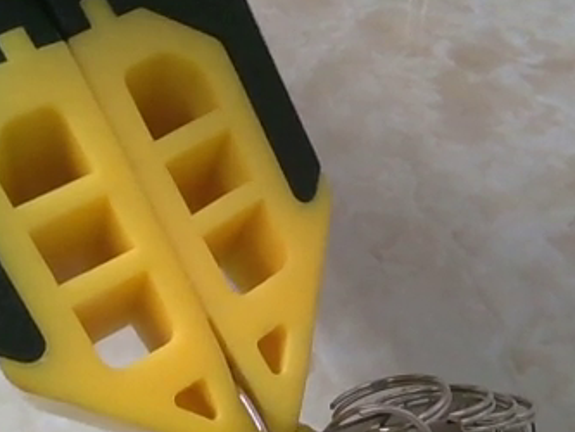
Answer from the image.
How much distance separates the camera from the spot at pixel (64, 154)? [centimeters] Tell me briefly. Estimated at 9.0 cm.
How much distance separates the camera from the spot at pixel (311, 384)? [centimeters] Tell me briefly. Estimated at 29.9 cm.
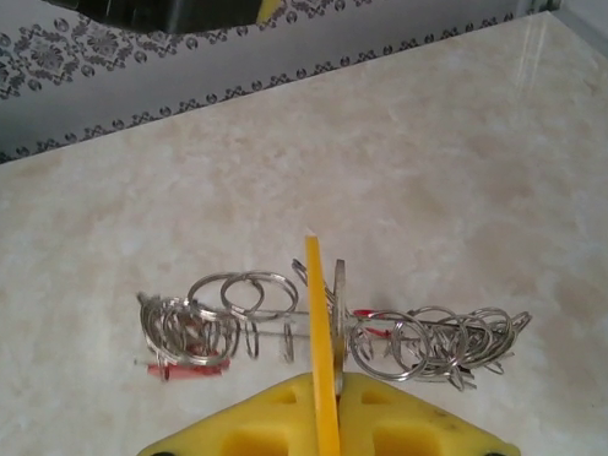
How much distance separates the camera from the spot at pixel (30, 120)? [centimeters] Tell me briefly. Estimated at 57.0 cm.
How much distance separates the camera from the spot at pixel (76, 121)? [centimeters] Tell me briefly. Estimated at 58.7 cm.
